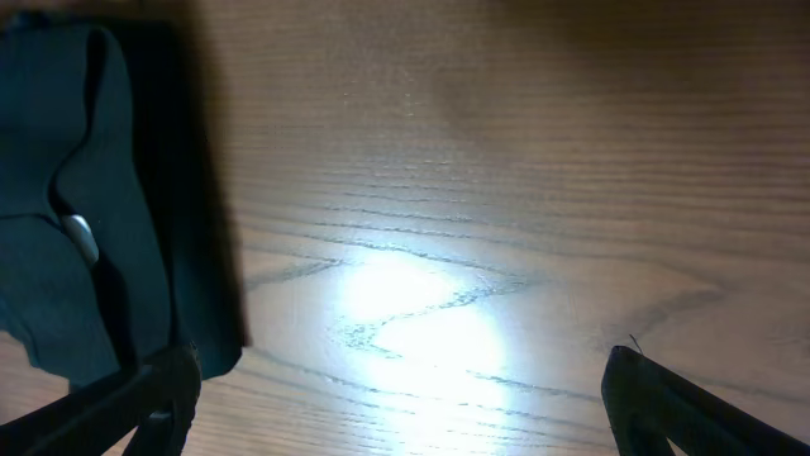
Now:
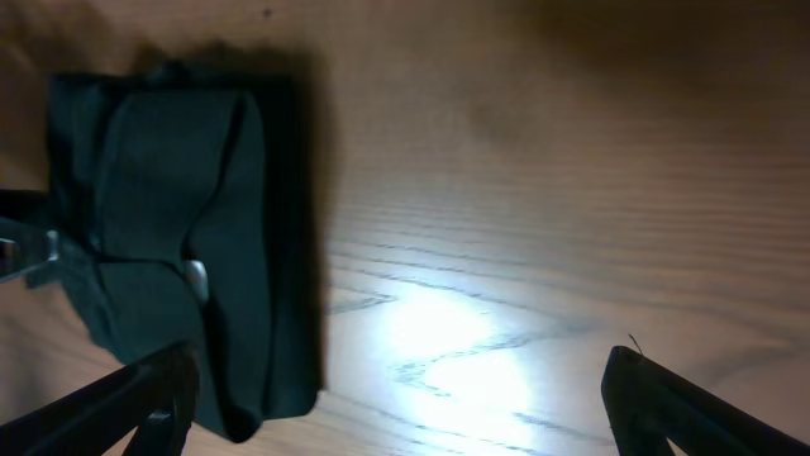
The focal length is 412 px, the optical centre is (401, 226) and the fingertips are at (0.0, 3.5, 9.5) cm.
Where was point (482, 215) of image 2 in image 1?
[428, 174]
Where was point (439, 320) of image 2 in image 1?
[388, 282]
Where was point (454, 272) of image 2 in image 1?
[401, 233]
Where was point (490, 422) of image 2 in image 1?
[445, 381]
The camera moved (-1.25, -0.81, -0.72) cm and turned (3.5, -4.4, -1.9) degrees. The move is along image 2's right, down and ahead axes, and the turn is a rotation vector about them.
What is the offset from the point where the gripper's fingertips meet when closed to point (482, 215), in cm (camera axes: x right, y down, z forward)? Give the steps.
In image 1: (428, 174)
Lens distortion: small
Corrected for the turn = (428, 174) rotated by (-3.5, 4.4, 1.9) degrees = (461, 201)
Parallax in x = 461 − 482 = -21 px
Pixels from centre = 461 − 401 = 60 px
Depth = (focal length × move right − pixels from centre × move ahead) ÷ parallax = (412 × (-1.25) − 60 × (-0.72)) ÷ (-21) = (-515 − (-43.2)) ÷ (-21) = -471.8 ÷ (-21) = 22.5 cm
Right of the camera = (x − centre x) × depth ÷ focal length = (482 − 401) × 22.5 ÷ 412 = 4.4 cm
Down from the camera = (y − centre y) × depth ÷ focal length = (215 − 226) × 22.5 ÷ 412 = -0.6 cm
From the fingertips = (right, down, depth) − fingertips = (4.4, -0.6, 22.5) − (0.0, 3.5, 9.5) = (4.4, -4.1, 13.0) cm
Between the fingers? no
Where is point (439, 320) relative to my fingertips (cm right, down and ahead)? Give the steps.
In image 1: (388, 282)
Lens distortion: small
Corrected for the turn = (388, 282) rotated by (-3.5, 4.4, 1.9) degrees = (417, 308)
Parallax in x = 417 − 439 = -22 px
Pixels from centre = 417 − 401 = 16 px
Depth = (focal length × move right − pixels from centre × move ahead) ÷ parallax = (412 × (-1.25) − 16 × (-0.72)) ÷ (-22) = (-515 − (-11.52)) ÷ (-22) = -503.48 ÷ (-22) = 22.9 cm
Right of the camera = (x − centre x) × depth ÷ focal length = (439 − 401) × 22.9 ÷ 412 = 2.1 cm
Down from the camera = (y − centre y) × depth ÷ focal length = (320 − 226) × 22.9 ÷ 412 = 5.2 cm
From the fingertips = (right, down, depth) − fingertips = (2.1, 5.2, 22.9) − (0.0, 3.5, 9.5) = (2.1, 1.7, 13.4) cm
Between the fingers? no
